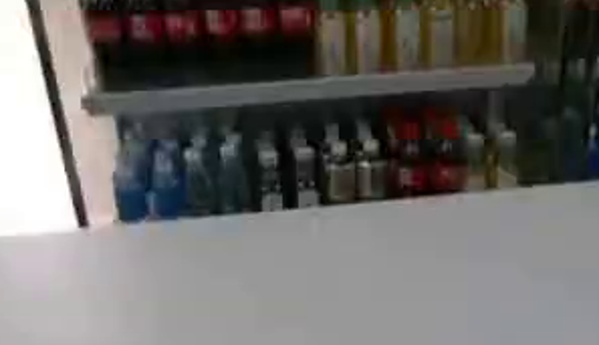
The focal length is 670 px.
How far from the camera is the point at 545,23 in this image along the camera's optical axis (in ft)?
4.230

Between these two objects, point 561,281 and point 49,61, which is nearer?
point 561,281

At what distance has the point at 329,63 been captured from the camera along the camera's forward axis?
4.370 ft

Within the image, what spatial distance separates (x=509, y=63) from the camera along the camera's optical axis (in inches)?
52.92

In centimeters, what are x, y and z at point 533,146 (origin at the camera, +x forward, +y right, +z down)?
(140.2, 50.1, -5.5)

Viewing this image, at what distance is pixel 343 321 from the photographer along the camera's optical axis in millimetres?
431

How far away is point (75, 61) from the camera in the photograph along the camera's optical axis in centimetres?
165.5

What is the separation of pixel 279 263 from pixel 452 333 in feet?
0.512

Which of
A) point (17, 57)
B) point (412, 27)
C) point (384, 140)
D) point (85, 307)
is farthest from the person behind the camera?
point (17, 57)

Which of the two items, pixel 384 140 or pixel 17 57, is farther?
pixel 17 57

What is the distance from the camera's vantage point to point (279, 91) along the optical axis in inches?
51.83

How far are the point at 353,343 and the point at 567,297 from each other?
153 millimetres

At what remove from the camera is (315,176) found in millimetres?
1433

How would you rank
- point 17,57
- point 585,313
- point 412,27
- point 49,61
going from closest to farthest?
point 585,313 < point 49,61 < point 412,27 < point 17,57

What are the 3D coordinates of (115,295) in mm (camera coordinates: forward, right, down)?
(487, -133, 90)

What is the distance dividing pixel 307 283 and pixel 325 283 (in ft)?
0.044

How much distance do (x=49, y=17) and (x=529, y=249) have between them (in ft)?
4.664

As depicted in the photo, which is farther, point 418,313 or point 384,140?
point 384,140

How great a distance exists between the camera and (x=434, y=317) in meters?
0.427

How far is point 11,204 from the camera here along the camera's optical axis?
206.2 cm

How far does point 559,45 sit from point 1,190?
5.321 feet

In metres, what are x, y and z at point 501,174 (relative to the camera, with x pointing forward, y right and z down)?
(1.415, 0.436, 0.005)

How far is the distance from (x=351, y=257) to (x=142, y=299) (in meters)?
0.159
